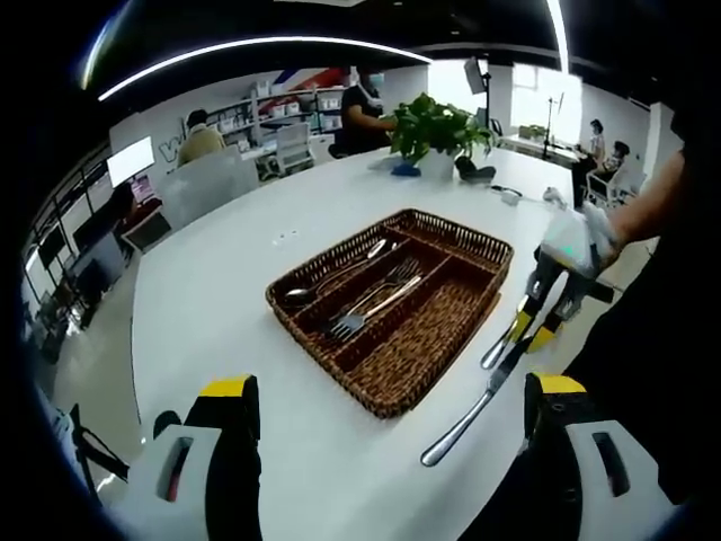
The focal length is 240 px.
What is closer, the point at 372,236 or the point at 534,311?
the point at 534,311

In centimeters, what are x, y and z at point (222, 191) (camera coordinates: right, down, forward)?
(-75.2, -40.4, 88.0)

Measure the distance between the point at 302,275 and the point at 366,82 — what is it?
1.642 m

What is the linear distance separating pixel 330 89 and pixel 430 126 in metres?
4.812

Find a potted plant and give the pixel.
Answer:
[434,130]

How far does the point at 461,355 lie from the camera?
28.6cm

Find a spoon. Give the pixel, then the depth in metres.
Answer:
(332, 276), 0.404 metres

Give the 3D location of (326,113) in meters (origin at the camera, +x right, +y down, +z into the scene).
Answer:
(-1.180, -3.412, 4.011)

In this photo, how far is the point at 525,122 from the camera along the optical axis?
11.929 ft

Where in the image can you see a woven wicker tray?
(445, 338)

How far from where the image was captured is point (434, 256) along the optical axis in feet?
1.308

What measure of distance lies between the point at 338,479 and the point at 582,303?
47.3cm

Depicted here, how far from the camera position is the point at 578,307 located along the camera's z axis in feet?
0.732

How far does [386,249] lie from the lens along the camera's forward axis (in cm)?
44.5

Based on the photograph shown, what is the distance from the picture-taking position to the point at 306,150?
7.961 ft

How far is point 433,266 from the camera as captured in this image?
40.5cm

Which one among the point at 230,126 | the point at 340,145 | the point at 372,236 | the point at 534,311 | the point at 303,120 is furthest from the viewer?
the point at 303,120

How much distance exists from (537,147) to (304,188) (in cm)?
316.6

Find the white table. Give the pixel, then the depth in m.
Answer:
(225, 293), 0.397 m

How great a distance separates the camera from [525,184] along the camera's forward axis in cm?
84.0

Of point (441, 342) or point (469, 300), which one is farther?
point (469, 300)
